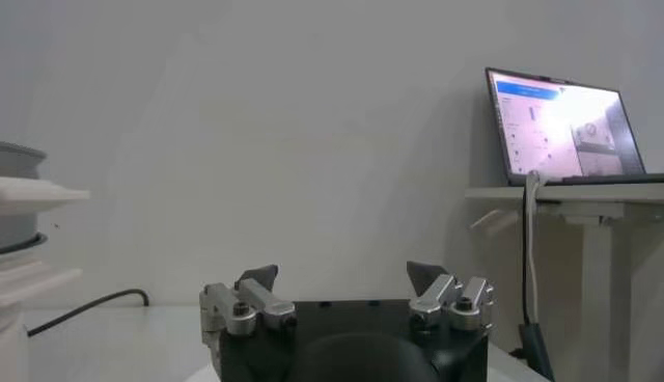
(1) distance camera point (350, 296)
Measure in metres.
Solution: I'd say 0.664 m.
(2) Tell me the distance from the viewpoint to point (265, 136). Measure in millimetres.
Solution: 629 mm from the camera.
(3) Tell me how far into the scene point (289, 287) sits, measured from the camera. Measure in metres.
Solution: I'd estimate 0.636 m.
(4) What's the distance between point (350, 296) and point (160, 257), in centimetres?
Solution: ~34.8 cm
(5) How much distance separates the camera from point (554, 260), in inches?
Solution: Close to 29.8 in.
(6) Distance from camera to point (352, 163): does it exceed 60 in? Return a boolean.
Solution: false
